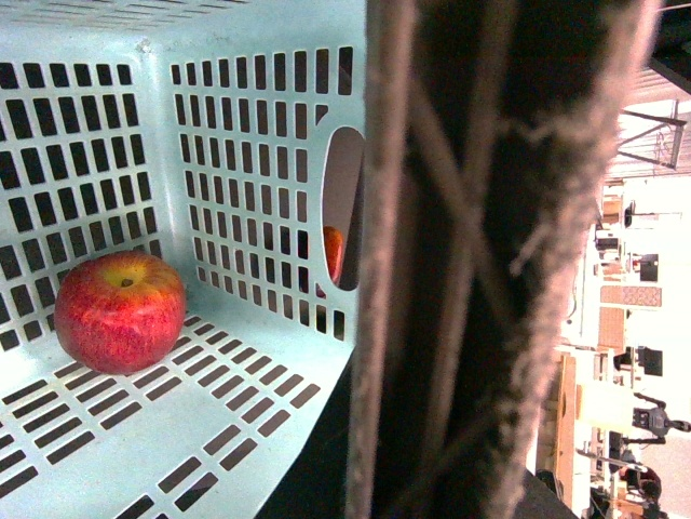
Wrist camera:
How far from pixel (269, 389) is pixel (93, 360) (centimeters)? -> 10.8 cm.
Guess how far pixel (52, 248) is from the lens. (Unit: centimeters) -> 27.3 cm.
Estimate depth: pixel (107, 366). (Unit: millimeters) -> 257 mm.
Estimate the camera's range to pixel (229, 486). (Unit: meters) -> 0.229 m.
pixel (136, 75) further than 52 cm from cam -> No.
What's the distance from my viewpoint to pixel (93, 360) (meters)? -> 0.254 m.
